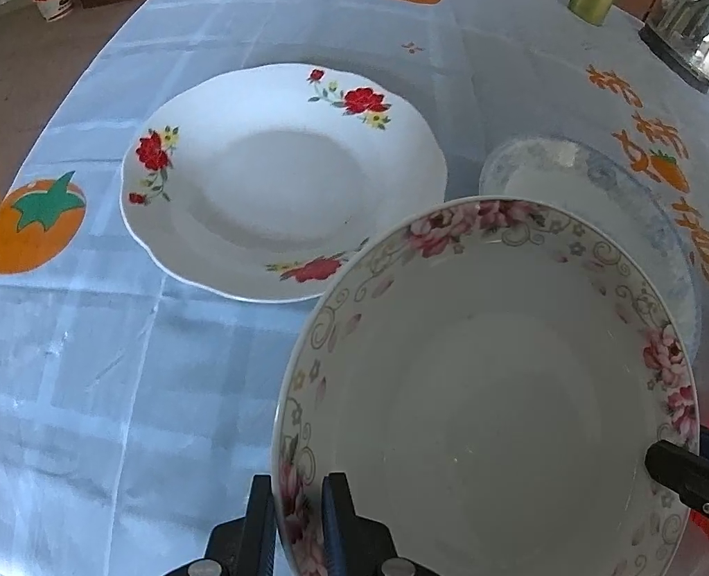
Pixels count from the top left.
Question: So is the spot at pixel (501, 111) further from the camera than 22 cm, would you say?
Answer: Yes

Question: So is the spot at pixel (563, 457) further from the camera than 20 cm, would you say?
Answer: No

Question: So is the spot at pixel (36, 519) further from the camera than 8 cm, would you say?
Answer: Yes

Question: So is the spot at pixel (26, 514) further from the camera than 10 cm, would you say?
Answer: Yes

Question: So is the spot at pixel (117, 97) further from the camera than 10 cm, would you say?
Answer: Yes

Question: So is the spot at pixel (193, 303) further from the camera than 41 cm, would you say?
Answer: No

